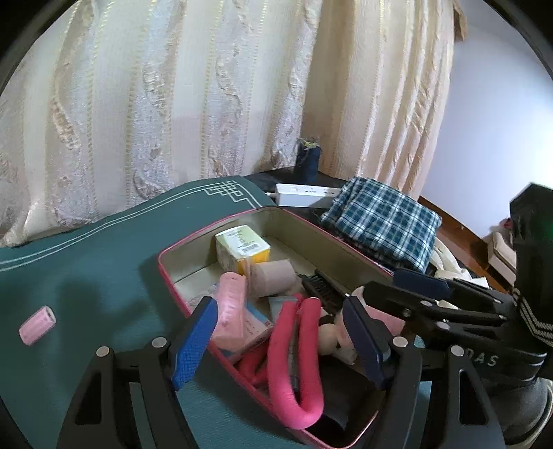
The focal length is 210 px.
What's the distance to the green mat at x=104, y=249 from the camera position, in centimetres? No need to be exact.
26

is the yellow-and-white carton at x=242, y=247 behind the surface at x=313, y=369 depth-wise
Yep.

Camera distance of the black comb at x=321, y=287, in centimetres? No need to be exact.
23

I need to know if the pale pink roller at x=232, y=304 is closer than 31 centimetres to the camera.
Yep.

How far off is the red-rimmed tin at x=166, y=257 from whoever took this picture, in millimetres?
202

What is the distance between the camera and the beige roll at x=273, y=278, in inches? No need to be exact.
9

